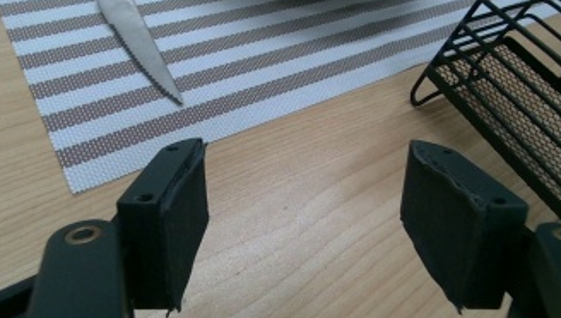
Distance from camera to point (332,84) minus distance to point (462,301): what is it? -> 0.154 m
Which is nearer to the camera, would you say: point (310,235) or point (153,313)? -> Point (153,313)
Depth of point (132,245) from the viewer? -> 0.077 m
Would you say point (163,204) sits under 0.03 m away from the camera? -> No
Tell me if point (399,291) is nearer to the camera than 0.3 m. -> Yes
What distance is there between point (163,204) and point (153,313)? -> 0.089 m
